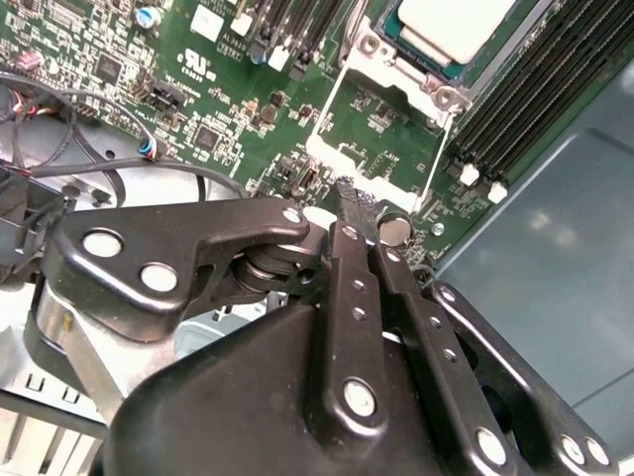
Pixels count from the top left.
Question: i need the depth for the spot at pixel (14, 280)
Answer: 18.7 cm.

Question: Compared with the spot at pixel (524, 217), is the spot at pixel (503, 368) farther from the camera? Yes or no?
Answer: No.

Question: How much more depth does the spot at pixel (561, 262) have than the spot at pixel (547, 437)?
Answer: 9.5 cm.

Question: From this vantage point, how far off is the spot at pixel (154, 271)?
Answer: 7.0 cm.

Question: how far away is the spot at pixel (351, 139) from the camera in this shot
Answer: 21.7 cm.

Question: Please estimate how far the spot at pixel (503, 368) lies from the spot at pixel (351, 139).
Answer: 14.9 cm.

